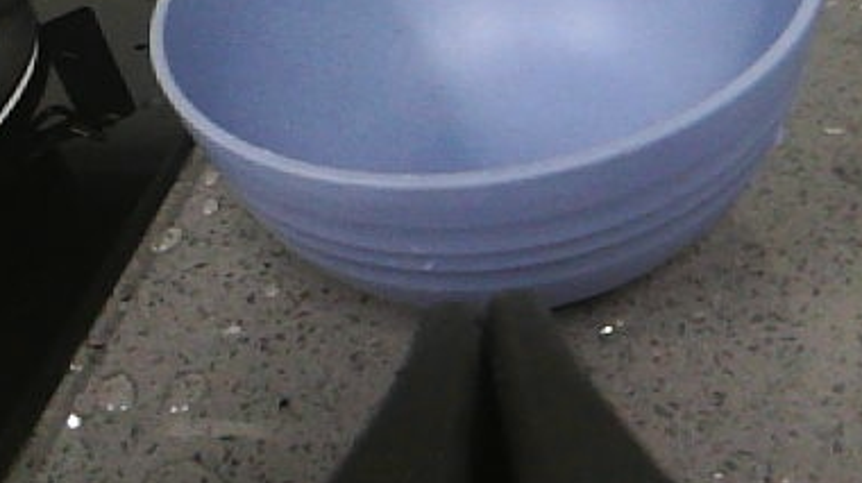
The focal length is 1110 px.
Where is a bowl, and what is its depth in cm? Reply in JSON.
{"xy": [497, 69], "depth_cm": 31.7}
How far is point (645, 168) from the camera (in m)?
0.193
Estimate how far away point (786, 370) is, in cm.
23.9
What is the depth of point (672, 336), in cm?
25.0
